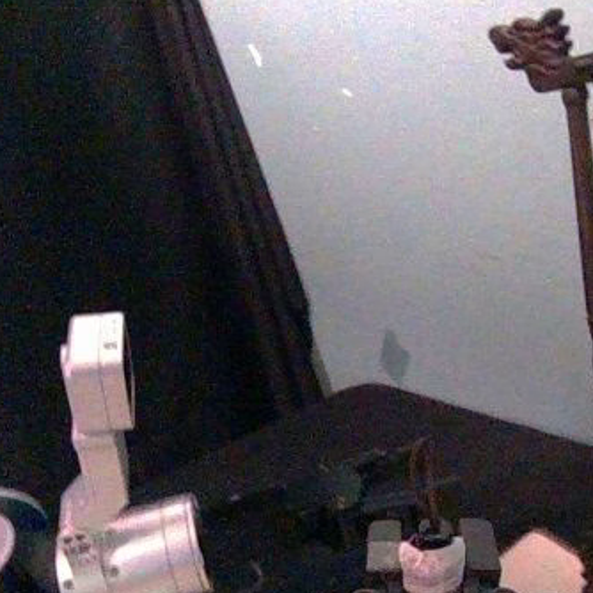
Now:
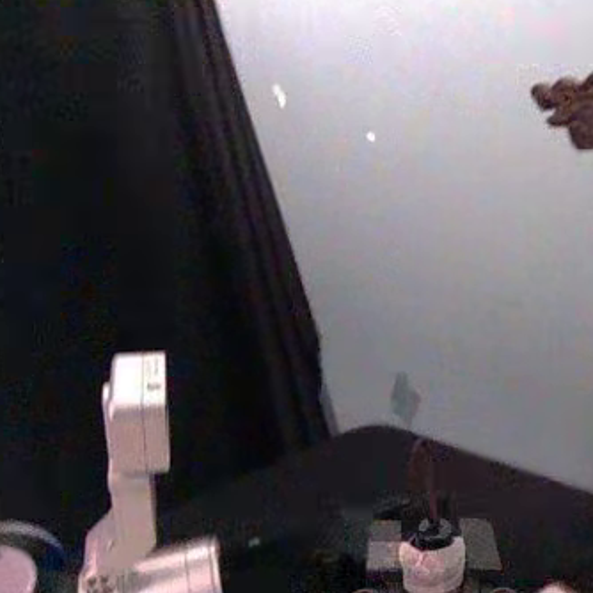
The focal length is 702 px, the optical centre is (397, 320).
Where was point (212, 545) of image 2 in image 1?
[187, 503]
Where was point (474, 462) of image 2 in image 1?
[462, 416]
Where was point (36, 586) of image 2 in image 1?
[14, 547]
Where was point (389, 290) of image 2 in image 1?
[373, 249]
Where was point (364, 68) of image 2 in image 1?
[336, 23]
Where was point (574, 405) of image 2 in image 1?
[556, 356]
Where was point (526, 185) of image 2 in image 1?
[500, 136]
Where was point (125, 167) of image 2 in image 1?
[102, 135]
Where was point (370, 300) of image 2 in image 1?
[354, 260]
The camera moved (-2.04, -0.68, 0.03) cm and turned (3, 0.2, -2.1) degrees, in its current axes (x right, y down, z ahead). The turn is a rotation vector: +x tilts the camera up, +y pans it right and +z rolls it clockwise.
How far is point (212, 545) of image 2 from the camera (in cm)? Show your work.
Match in image 1: (187, 503)
Lens distortion: small
Corrected for the turn = (187, 503) rotated by (-3, -0.2, 2.1) degrees = (174, 535)
Shift in x = 174 - 212 = -38 px
Pixels from centre = 174 - 397 = -223 px
Depth = (focal length * move right - pixels from centre * move ahead) / shift = (702 * (-2.04) - (-223) * 0.03) / (-38) = (-1432.08 - (-6.69)) / (-38) = -1425.39 / (-38) = 37.5 cm
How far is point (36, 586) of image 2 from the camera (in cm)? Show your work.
Match in image 1: (14, 547)
Lens distortion: small
Corrected for the turn = (14, 547) rotated by (-3, -0.2, 2.1) degrees = (-5, 574)
Shift in x = -5 - 36 = -41 px
Pixels from centre = -5 - 397 = -402 px
Depth = (focal length * move right - pixels from centre * move ahead) / shift = (702 * (-2.04) - (-402) * 0.03) / (-41) = (-1432.08 - (-12.06)) / (-41) = -1420.02 / (-41) = 34.6 cm
